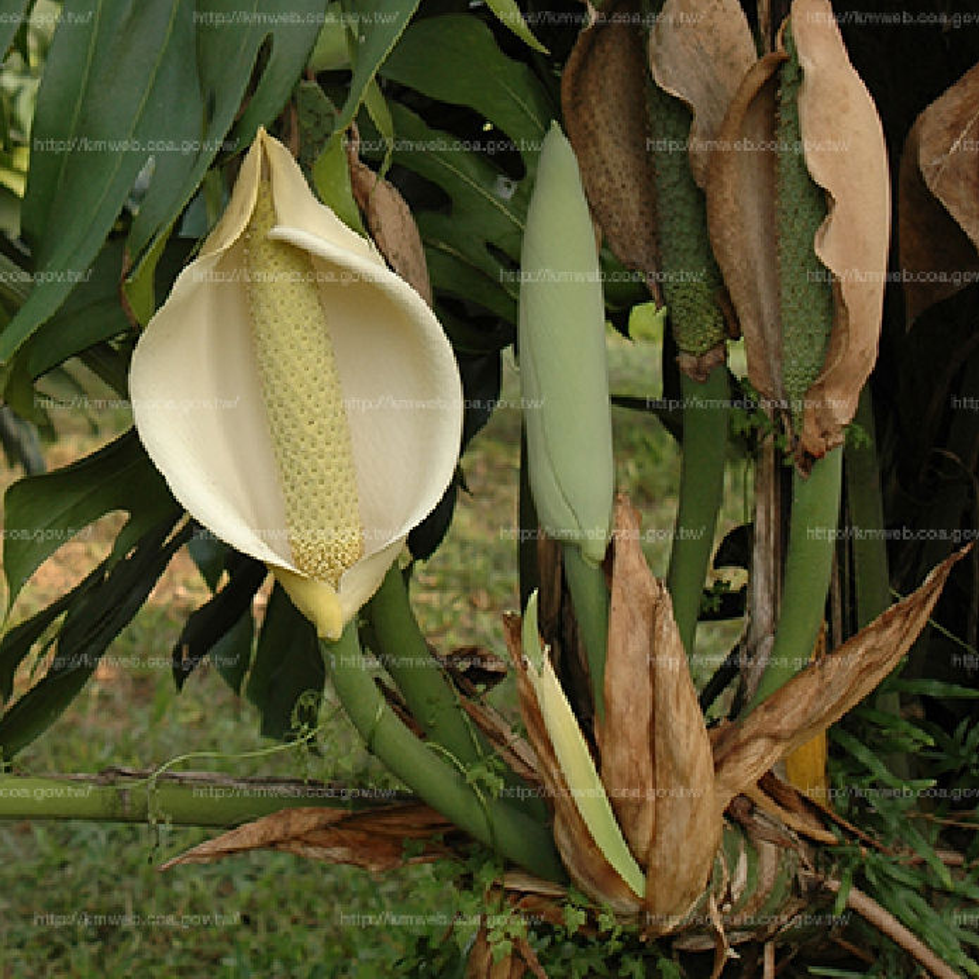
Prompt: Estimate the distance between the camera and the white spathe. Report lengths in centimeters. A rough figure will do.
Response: 110 centimetres.

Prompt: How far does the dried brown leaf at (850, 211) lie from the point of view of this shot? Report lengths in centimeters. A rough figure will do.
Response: 104 centimetres.

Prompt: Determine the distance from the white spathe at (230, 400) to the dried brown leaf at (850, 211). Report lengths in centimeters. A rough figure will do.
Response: 31 centimetres.

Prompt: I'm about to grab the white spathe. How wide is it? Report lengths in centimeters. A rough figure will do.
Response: 16 centimetres.

